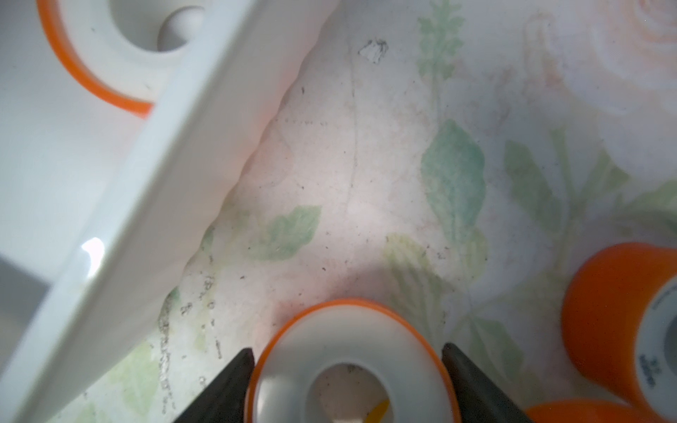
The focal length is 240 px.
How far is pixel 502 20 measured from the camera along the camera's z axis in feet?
0.364

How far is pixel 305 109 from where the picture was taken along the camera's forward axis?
107 millimetres

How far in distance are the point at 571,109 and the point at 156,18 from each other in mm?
187

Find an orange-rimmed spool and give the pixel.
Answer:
(351, 340)

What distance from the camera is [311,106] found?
0.353 ft

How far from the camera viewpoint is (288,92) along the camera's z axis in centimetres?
10.6

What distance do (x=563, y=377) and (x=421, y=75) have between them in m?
0.155

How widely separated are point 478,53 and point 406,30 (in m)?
0.035

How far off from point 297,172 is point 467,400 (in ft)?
0.326

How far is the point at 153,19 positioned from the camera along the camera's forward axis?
0.307ft

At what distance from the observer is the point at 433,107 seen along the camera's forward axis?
11.1 cm

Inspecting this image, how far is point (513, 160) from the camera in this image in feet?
0.373

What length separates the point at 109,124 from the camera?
0.102 metres

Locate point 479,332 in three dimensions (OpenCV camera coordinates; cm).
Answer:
(6.7, 5.1, 11.6)

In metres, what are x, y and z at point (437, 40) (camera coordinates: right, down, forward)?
(0.044, -0.077, 0.110)
